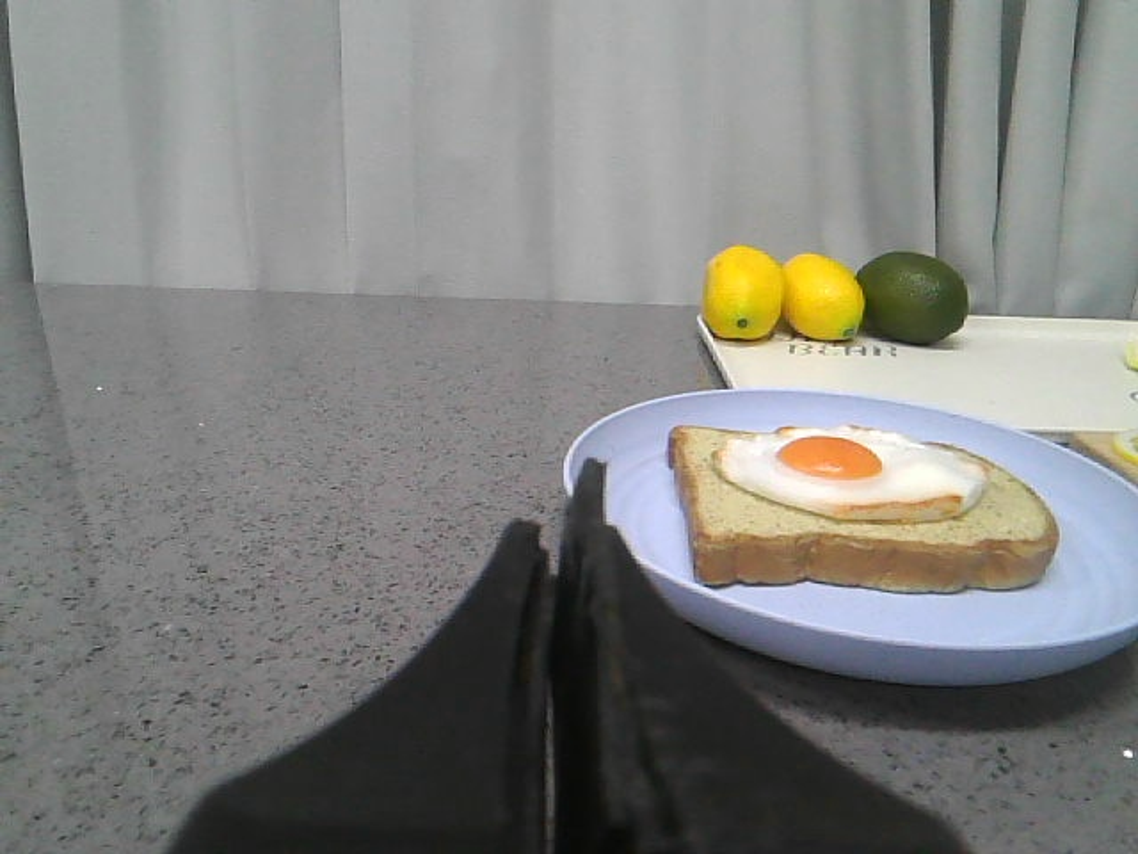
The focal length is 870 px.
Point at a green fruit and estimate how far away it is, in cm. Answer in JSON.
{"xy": [914, 294], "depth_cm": 63.8}
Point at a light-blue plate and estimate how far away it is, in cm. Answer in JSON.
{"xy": [1096, 525], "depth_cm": 34.8}
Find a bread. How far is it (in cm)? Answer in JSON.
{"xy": [749, 538], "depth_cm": 31.3}
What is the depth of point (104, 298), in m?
0.75
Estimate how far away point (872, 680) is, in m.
0.28
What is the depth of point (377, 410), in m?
0.50
